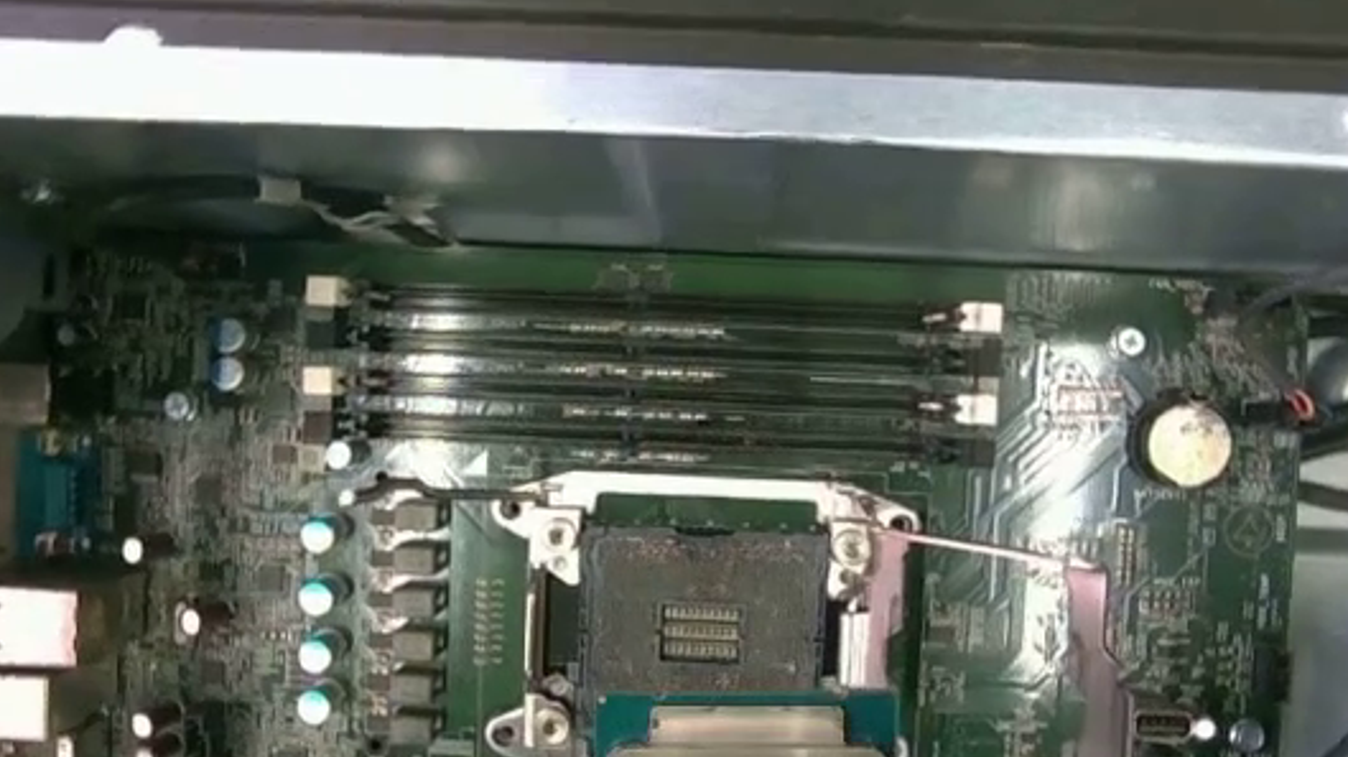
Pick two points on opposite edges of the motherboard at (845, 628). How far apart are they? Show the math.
Physical size ≈ 28.6 cm
Edges: (108, 612), (1285, 639)
Apparent size = sqrt((1285 - 108)^2 + (639 - 612)^2) = 1177 px
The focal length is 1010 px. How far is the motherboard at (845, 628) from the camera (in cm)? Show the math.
Depth = focal length * physical size / apparent size = 1010 * 28.6 / 1177 = 24.5 cm
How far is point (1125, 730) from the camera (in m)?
0.25
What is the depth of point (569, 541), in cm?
24.2
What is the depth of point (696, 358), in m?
0.24
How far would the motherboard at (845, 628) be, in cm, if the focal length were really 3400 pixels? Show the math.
Depth = focal length * physical size / apparent size = 3400 * 28.6 / 1177 = 82.6 cm
